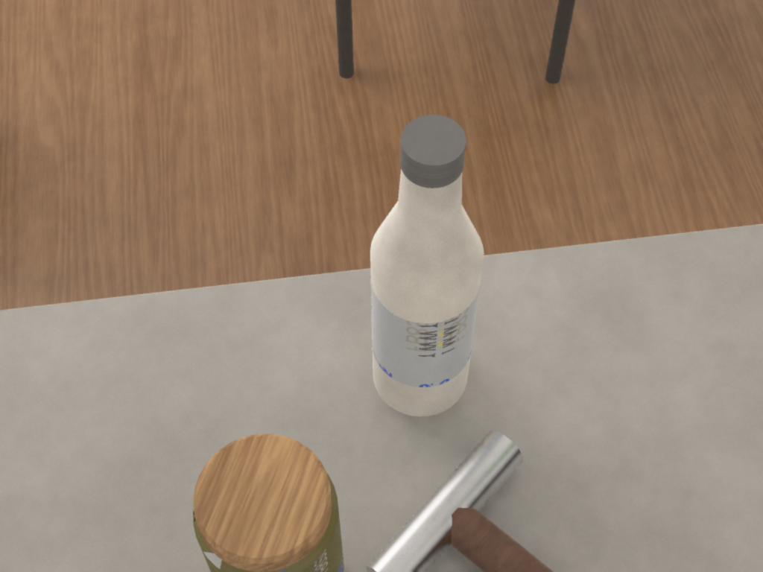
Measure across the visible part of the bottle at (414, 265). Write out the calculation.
Real size ≈ 5.8 cm
Endpoints: (370, 265), (482, 265)
Size in pixels = 482 - 370 = 112 px
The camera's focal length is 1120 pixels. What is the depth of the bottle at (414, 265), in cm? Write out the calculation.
Distance from the camera = focal length × real size / size in pixels = 1120 × 5.8 / 112 = 58.0 cm
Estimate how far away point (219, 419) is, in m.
0.69
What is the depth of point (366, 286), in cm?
74.3
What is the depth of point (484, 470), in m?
0.65
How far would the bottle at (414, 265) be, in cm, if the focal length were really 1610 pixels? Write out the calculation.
Distance from the camera = focal length × real size / size in pixels = 1610 × 5.8 / 112 = 83.4 cm
